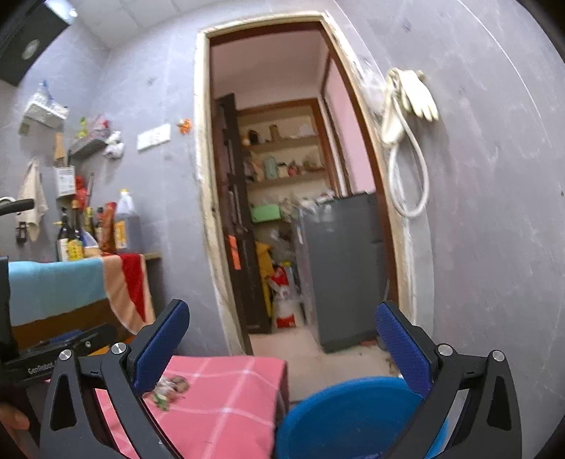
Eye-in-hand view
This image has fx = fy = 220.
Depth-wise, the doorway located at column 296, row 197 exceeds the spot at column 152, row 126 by 1298 mm.
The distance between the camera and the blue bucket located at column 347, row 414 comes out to 323 mm.
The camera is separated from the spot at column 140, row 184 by 787 mm.
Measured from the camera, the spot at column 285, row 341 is 1390 mm away.
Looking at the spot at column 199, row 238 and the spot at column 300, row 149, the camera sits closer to the spot at column 199, row 238.
